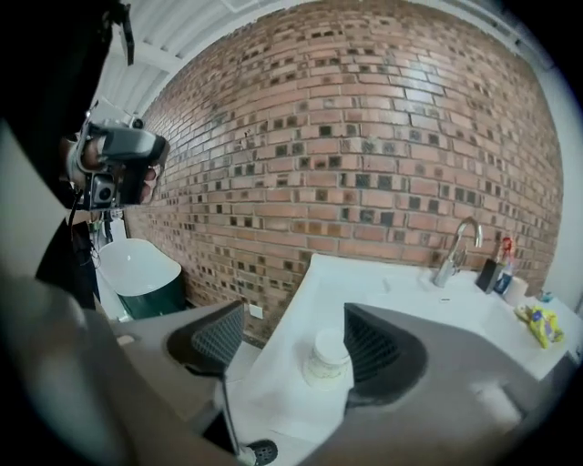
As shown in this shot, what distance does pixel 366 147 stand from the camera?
1.294 ft

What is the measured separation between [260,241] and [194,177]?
60.8cm

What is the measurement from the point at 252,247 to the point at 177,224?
763mm

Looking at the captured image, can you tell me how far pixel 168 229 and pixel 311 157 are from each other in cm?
128.9

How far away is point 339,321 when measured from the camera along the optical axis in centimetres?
29.8

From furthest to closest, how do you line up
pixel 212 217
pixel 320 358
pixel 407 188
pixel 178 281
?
1. pixel 178 281
2. pixel 212 217
3. pixel 407 188
4. pixel 320 358

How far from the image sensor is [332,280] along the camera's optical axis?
43.1 centimetres

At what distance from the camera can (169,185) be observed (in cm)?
85.0

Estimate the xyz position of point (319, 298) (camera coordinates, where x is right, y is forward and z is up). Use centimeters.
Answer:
(7.8, 36.5, -18.7)

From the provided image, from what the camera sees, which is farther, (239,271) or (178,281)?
(178,281)

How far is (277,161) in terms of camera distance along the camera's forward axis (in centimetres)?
51.9

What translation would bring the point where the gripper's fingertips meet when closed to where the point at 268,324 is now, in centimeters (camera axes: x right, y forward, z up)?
(-14.2, 66.1, -53.0)

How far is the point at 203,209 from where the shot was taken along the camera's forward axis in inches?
29.07

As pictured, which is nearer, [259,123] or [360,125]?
[360,125]

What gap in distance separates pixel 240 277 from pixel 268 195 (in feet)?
1.626

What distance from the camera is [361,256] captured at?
1.596 ft

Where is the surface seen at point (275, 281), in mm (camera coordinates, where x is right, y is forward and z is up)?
(-81, 658, -245)

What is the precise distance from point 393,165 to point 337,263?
1.335 feet

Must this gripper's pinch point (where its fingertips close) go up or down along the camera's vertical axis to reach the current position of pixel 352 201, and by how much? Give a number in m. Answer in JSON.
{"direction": "up", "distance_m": 0.163}

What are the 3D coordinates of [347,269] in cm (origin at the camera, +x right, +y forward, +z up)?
(20.2, 46.8, -13.6)

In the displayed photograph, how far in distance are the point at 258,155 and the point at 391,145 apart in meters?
0.520

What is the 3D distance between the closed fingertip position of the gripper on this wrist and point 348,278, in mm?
398

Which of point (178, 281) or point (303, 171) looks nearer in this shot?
point (303, 171)

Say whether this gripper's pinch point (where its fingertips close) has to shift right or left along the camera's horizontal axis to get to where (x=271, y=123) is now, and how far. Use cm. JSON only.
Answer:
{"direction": "left", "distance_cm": 7.7}

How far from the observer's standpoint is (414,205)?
1.240 ft

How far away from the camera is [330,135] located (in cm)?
42.6

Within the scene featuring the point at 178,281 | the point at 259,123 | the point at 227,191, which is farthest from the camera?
the point at 178,281
